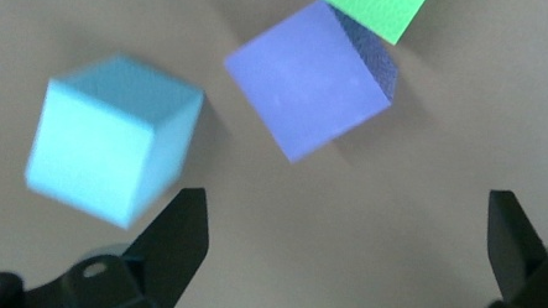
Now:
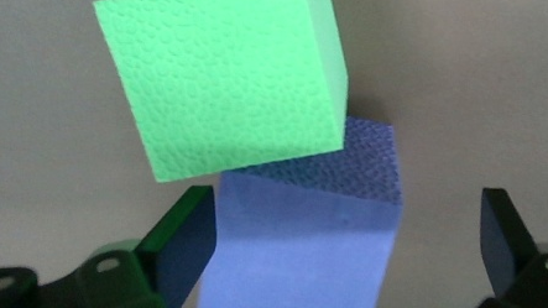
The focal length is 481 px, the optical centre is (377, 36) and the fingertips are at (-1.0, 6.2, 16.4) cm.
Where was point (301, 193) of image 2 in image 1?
[348, 49]
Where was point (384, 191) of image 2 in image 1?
[385, 90]
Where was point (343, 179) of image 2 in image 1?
[369, 64]
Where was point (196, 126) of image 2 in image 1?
out of view
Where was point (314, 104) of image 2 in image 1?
[404, 9]
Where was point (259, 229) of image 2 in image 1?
[306, 47]
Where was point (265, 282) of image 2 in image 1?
[277, 79]
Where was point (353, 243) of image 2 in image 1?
[342, 101]
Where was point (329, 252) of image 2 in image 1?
[325, 95]
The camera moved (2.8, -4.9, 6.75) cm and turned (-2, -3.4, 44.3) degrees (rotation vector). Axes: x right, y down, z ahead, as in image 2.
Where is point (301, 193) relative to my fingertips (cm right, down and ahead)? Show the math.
Same point in image 1: (348, 49)
Lens distortion: small
Without the rotation = (348, 49) rotated by (2, 3.4, -44.3) degrees = (385, 40)
Disparity in y = 40 − 193 = -153 px
Pixels from centre = 40 − 36 = 4 px
Depth = (focal length × move down − pixels from centre × move ahead) / disparity = (481 × (-4.9) − 4 × 6.75) / (-153) = (-2356.9 − 27) / (-153) = -2383.9 / (-153) = 15.6 cm
Right of the camera = (x − centre x) × depth / focal length = (301 − 377) × 15.6 / 481 = -2.5 cm
Down from the camera = (y − centre y) × depth / focal length = (193 − 36) × 15.6 / 481 = 5.1 cm
Offset = (right, down, depth) − fingertips = (-2.5, 5.1, 15.6) − (-1.0, 6.2, 16.4) = (-1.5, -1.1, -0.8) cm
Between the fingers? maybe
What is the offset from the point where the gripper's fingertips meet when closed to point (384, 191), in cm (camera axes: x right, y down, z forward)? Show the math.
Same point in image 1: (385, 90)
Lens distortion: small
Without the rotation = (385, 90) rotated by (2, 3.4, -44.3) degrees = (440, 43)
Disparity in y = 43 − 191 = -148 px
Pixels from centre = 43 − 36 = 7 px
Depth = (focal length × move down − pixels from centre × move ahead) / disparity = (481 × (-4.9) − 7 × 6.75) / (-148) = (-2356.9 − 47.25) / (-148) = -2404.15 / (-148) = 16.2 cm
Right of the camera = (x − centre x) × depth / focal length = (384 − 377) × 16.2 / 481 = 0.2 cm
Down from the camera = (y − centre y) × depth / focal length = (191 − 36) × 16.2 / 481 = 5.2 cm
Offset = (right, down, depth) − fingertips = (0.2, 5.2, 16.2) − (-1.0, 6.2, 16.4) = (1.2, -1.0, -0.2) cm
Between the fingers? yes
